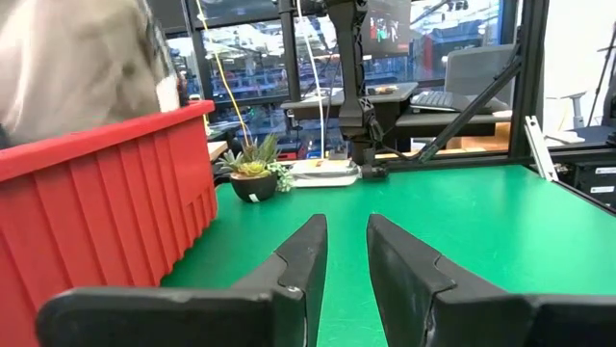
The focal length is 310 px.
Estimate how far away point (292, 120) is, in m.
1.32
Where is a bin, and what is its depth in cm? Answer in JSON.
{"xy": [108, 198], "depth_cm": 29.5}
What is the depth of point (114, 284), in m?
0.31
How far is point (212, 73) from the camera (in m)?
3.45
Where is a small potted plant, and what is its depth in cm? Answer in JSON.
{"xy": [260, 174], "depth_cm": 64.1}
